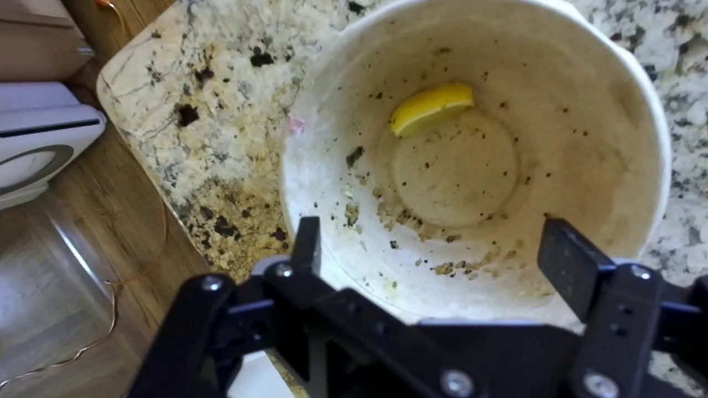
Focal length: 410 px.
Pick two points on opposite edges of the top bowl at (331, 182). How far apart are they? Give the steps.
True size ~ 18.9 cm
Edges: (282, 156), (670, 165)
Size in the image = sqrt((670 - 282)**2 + (165 - 156)**2) = 388 px
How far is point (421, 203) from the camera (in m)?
0.287
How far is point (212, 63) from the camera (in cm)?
30.4
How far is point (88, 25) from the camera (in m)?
1.379
